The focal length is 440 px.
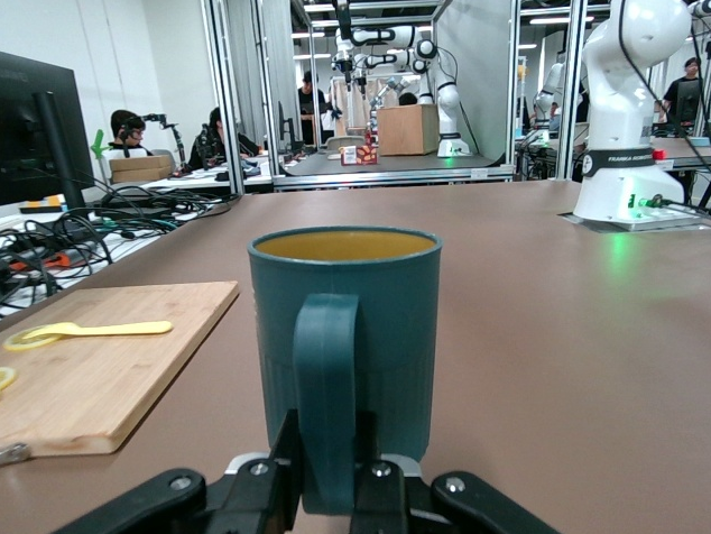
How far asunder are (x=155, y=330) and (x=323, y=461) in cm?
39.2

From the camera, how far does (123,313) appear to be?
1.735 feet

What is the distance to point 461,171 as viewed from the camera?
6.894ft

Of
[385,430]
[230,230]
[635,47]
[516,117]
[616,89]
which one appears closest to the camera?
[385,430]

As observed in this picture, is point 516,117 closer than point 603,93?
No

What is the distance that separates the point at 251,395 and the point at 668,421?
0.326 metres

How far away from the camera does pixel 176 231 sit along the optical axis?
1.060 m

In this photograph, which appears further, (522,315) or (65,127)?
(65,127)

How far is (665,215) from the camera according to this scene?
82.2 cm

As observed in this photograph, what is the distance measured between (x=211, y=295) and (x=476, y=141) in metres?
2.455

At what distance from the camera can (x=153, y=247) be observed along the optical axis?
919 mm

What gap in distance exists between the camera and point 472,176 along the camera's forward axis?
207.9cm

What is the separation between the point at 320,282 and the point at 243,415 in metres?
0.256

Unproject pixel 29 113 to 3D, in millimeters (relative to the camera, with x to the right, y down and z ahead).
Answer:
(-731, -343, 974)

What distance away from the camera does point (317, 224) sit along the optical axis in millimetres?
1036

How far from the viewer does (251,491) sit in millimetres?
106

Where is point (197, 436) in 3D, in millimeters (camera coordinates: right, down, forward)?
(-120, 129, 328)

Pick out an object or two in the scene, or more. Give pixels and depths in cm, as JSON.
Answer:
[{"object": "cup", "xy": [344, 335], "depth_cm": 12.4}, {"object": "board", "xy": [97, 375], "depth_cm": 39.1}, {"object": "handle", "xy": [329, 390], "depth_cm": 12.6}]
